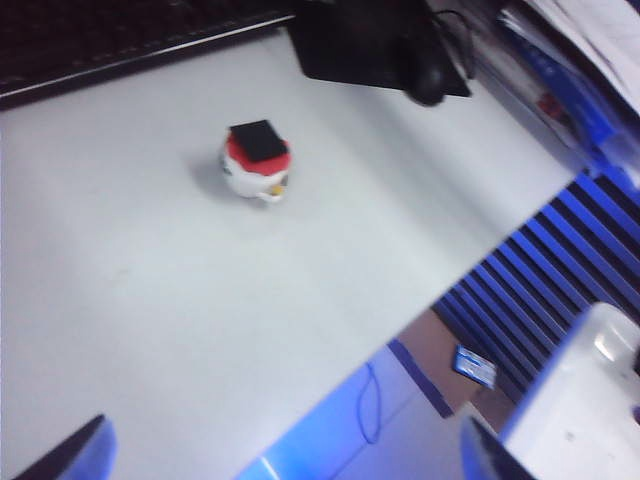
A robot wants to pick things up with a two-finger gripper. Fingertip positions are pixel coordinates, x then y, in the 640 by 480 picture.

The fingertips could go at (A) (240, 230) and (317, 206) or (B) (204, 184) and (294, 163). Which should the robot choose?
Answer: B

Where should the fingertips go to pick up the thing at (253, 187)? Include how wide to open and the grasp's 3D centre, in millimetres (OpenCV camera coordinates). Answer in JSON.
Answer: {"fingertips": [[204, 154], [297, 190]], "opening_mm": 77, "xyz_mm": [-62, -55, 366]}

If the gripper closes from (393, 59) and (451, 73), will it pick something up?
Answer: Yes

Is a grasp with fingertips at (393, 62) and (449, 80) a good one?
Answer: Yes

